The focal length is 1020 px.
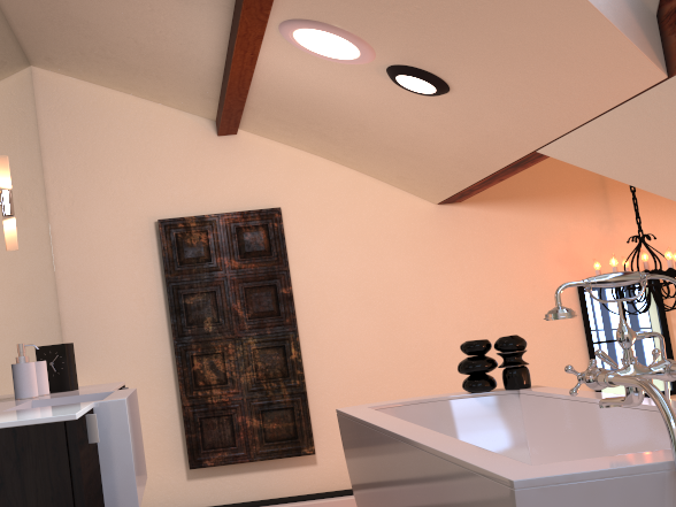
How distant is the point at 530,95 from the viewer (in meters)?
3.48

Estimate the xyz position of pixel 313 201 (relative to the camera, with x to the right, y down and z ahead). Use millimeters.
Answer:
(-133, -274, 5397)

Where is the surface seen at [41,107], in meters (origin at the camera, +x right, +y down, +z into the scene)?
(-1.55, -0.77, 5.24)

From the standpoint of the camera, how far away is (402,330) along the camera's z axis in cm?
540

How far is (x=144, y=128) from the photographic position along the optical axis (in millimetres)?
5307

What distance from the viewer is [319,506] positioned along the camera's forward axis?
16.4ft

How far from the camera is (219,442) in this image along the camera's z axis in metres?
5.13

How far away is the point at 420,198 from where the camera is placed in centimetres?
549

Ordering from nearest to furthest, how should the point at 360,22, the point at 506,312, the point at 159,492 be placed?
the point at 360,22
the point at 159,492
the point at 506,312

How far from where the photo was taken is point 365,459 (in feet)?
11.3

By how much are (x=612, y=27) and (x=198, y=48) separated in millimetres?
1923

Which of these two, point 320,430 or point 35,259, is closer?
point 35,259

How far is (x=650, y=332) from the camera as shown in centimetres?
224

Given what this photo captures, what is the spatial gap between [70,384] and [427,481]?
1371 mm

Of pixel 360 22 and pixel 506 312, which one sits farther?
pixel 506 312

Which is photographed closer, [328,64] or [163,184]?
[328,64]

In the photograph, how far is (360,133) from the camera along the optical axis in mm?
4717

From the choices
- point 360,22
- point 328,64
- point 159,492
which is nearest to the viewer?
point 360,22

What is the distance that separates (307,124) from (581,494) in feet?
10.5

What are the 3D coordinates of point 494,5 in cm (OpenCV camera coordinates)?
(44, -70, 292)

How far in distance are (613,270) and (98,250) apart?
258 cm

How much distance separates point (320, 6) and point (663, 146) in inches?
46.1

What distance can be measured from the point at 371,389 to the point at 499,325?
759 millimetres
